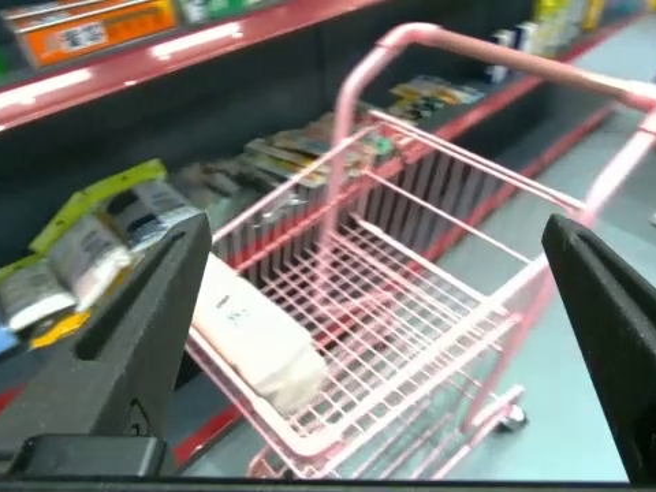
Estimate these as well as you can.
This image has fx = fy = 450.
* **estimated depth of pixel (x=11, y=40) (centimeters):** 55.4
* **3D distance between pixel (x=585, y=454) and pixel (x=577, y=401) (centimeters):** 13.5
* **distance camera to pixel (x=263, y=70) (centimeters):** 105.6
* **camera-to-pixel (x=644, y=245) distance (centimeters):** 148.4
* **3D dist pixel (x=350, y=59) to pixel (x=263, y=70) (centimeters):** 28.8
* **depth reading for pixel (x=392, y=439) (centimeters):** 107.6
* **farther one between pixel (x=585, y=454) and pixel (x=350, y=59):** pixel (x=350, y=59)
